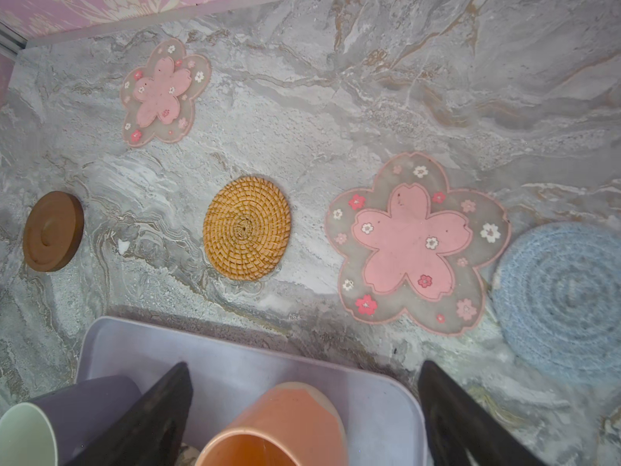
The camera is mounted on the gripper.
**Question:** Between the surface at (127, 191) and the grey-blue coiled disc at (581, 298), how far is it? [inches] Leave out the unit.
**Answer:** 19.0

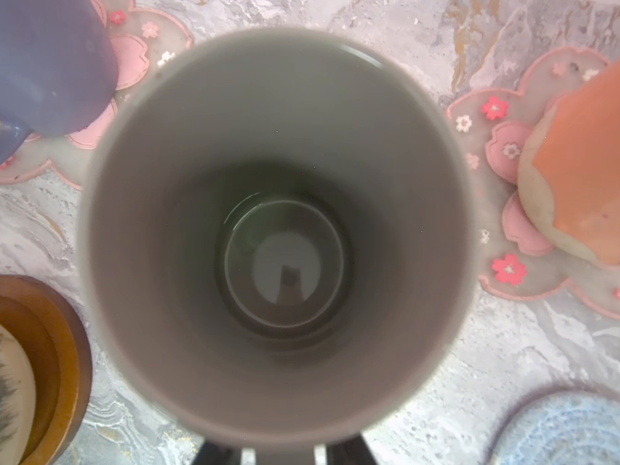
**Question:** Between the lavender mug at (22, 50) and the surface at (94, 434), how far is it? [inches] Leave out the unit.
**Answer:** 7.1

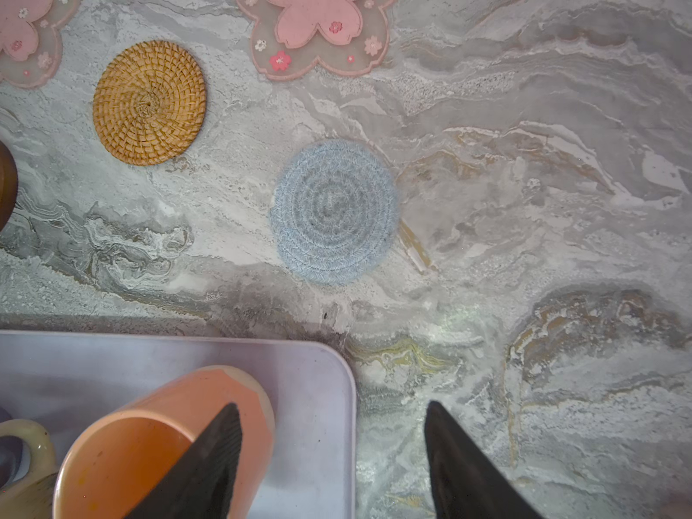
**Question:** Between the peach cup at (129, 445) and the surface at (563, 397), how far is it? [inches] Leave out the unit.
**Answer:** 11.7

